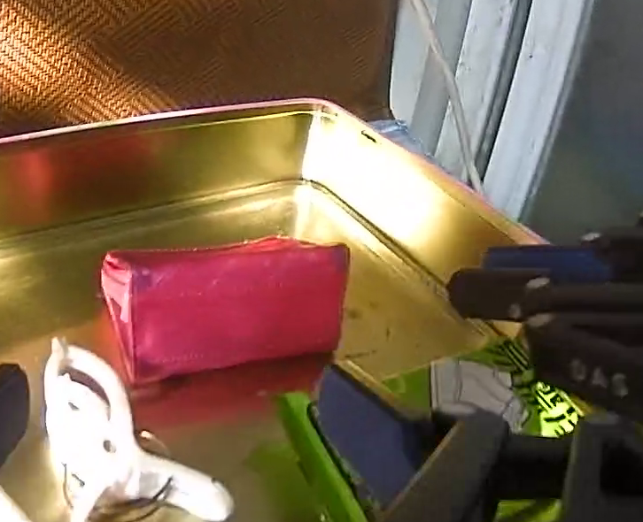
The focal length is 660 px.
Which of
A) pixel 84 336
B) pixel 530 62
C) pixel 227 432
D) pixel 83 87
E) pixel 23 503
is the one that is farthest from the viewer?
pixel 530 62

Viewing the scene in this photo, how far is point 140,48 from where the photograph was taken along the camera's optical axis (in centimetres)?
34.9

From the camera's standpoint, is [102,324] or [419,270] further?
[419,270]

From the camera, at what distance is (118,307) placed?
0.266 meters

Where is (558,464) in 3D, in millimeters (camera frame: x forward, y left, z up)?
(93, -37, -31)

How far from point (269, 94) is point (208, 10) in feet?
0.295

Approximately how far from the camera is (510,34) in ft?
1.605

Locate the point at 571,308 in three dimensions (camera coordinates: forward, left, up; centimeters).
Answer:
(18.4, -7.4, -1.4)

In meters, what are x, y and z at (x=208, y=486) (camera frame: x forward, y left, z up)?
(0.207, 0.035, -0.075)

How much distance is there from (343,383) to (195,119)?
24.7 cm

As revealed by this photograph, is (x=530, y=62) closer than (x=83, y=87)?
No

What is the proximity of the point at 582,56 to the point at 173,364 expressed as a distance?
1.213 feet

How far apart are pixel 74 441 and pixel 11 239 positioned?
15.3cm

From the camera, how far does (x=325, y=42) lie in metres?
0.456

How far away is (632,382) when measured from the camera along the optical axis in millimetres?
147

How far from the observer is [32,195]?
1.034 ft

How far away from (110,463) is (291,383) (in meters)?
0.096

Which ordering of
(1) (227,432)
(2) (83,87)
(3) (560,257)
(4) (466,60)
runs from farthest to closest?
(4) (466,60)
(2) (83,87)
(1) (227,432)
(3) (560,257)

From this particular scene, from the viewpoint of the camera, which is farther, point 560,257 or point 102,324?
point 102,324

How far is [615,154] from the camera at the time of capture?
457 millimetres

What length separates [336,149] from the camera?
39.3 centimetres

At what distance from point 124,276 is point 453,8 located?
383 millimetres

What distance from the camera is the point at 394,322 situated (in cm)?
33.4
